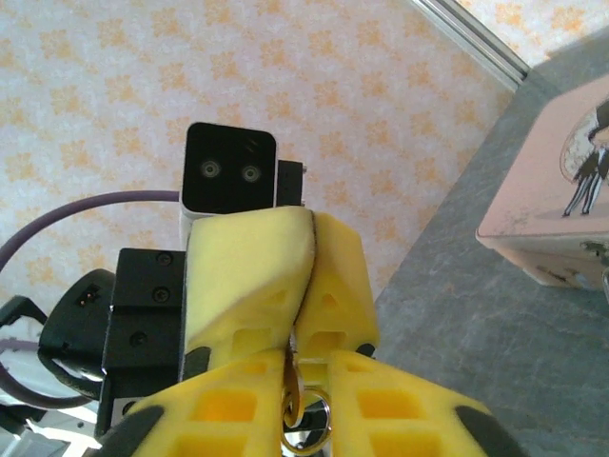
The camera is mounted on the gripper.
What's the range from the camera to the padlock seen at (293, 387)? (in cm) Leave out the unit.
9.2
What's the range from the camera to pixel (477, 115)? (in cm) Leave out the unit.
74.9
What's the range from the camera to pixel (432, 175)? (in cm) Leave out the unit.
74.8
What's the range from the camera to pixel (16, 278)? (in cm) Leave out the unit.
65.1
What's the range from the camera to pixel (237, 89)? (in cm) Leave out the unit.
68.2
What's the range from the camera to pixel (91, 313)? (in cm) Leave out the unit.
19.5
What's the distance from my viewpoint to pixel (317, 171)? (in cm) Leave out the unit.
71.6
